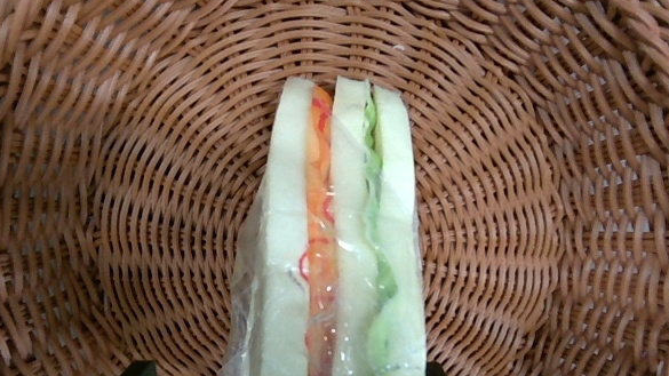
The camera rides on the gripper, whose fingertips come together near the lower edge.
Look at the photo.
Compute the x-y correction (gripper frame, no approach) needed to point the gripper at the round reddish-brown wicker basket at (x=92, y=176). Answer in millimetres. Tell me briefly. You'd move 91 millimetres left and 69 millimetres up.
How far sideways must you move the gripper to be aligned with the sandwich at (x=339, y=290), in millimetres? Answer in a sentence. To be in line with the sandwich at (x=339, y=290), the fingertips should slide 16 millimetres right.
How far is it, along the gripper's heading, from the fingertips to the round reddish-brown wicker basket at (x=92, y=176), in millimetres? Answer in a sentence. For the fingertips to be even with the round reddish-brown wicker basket at (x=92, y=176), the arm must advance 47 millimetres.
